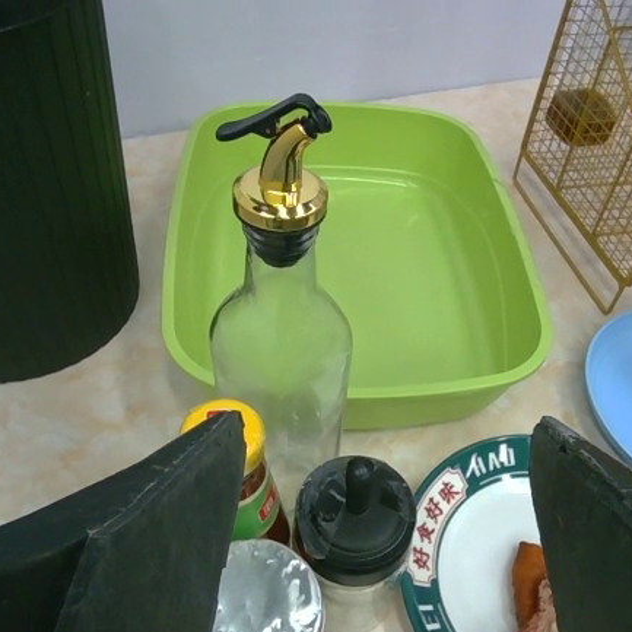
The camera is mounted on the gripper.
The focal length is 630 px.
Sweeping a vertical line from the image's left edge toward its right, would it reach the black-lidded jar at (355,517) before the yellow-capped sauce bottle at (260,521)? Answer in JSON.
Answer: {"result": "no"}
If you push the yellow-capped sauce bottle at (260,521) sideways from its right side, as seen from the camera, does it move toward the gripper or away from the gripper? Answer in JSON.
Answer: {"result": "away from the gripper"}
